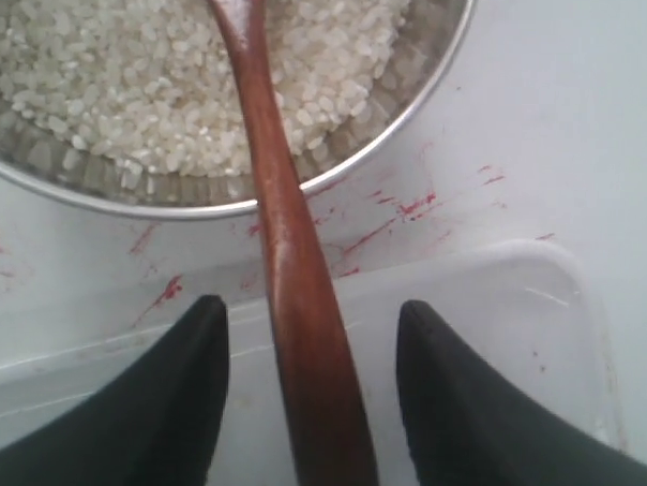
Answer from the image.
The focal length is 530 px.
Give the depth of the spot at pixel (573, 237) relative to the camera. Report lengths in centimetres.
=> roughly 20.0 cm
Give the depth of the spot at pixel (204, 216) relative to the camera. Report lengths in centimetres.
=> roughly 11.6 cm
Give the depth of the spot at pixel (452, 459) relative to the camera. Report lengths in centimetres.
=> roughly 8.3 cm
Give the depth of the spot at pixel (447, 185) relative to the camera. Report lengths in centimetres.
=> roughly 19.0 cm
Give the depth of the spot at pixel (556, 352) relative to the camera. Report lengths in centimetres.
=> roughly 19.9 cm
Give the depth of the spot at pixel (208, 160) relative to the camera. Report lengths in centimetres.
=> roughly 13.9 cm
